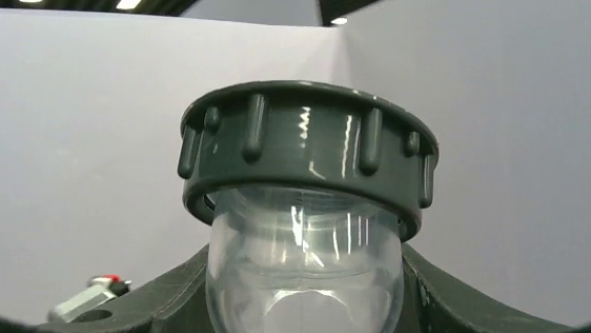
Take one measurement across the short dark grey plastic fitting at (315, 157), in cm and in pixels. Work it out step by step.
Physical size ≈ 6.2 cm
Opposite edges: (182, 146), (435, 168)
Size in pixels = √((435 − 182)² + (168 − 146)²) = 254 px
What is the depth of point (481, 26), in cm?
78.5
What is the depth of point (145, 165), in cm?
75.9
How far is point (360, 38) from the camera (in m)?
1.024
